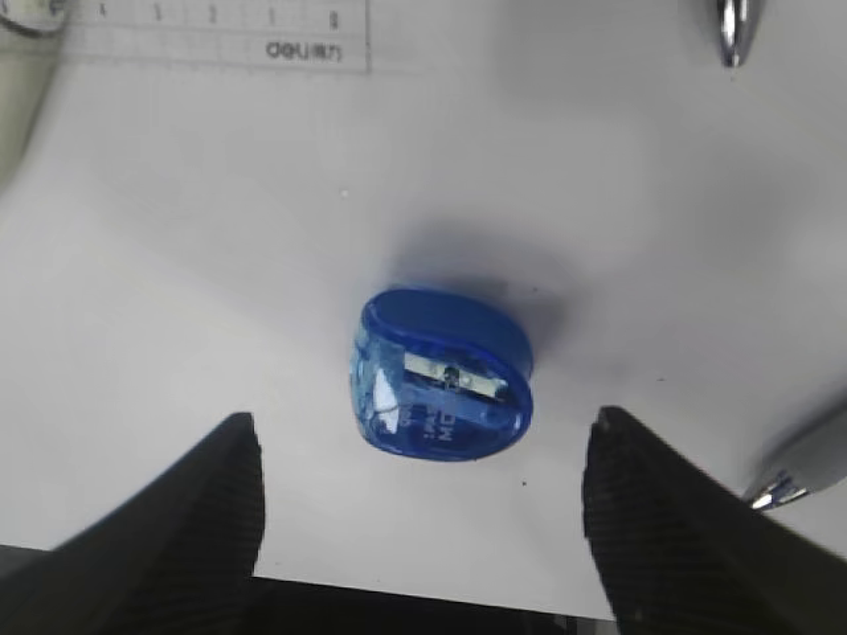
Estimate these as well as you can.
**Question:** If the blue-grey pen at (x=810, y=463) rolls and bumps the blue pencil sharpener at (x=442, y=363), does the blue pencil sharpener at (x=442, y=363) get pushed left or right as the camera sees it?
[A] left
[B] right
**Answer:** [A]

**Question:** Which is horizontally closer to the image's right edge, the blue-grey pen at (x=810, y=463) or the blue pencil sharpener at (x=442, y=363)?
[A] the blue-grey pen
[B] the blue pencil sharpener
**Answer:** [A]

